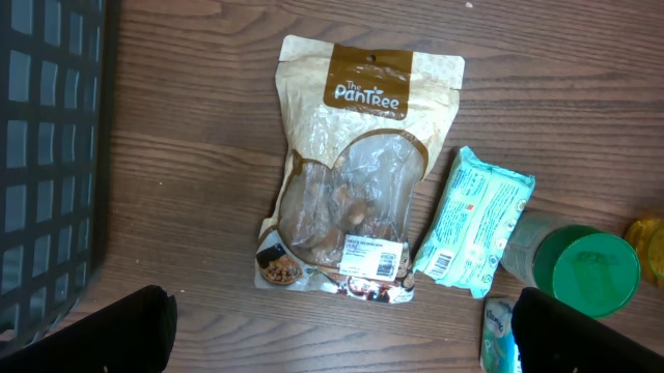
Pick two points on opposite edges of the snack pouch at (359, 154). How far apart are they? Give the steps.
Real size ~ 21.3 cm
Edges: (342, 292), (372, 51)
Size in pixels = sqrt((372 - 342)**2 + (292 - 51)**2) = 243 px
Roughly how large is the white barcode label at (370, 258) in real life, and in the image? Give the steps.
Real size ~ 4.8 cm
Edges: (343, 254), (398, 262)
Size in pixels = sqrt((398 - 343)**2 + (262 - 254)**2) = 56 px
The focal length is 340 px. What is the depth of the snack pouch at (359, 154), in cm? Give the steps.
Depth = focal length * real size / size in pixels = 340 * 21.3 / 243 = 29.8 cm
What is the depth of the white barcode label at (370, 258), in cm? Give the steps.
Depth = focal length * real size / size in pixels = 340 * 4.8 / 56 = 29.1 cm
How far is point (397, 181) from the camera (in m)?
0.28
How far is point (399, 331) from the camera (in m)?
0.34
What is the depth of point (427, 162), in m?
0.28
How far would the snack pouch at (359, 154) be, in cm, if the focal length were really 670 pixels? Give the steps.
Depth = focal length * real size / size in pixels = 670 * 21.3 / 243 = 58.7 cm
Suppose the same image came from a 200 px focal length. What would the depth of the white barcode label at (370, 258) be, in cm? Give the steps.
Depth = focal length * real size / size in pixels = 200 * 4.8 / 56 = 17.1 cm
